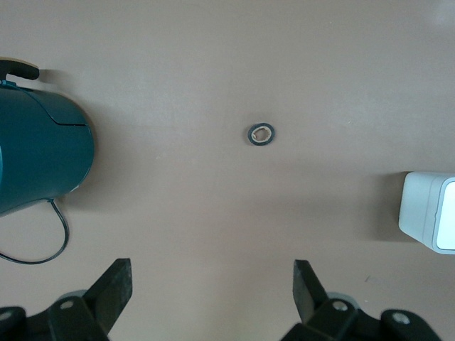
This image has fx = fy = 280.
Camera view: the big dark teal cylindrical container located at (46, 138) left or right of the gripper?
left
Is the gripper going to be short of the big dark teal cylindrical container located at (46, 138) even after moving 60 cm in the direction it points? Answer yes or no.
no
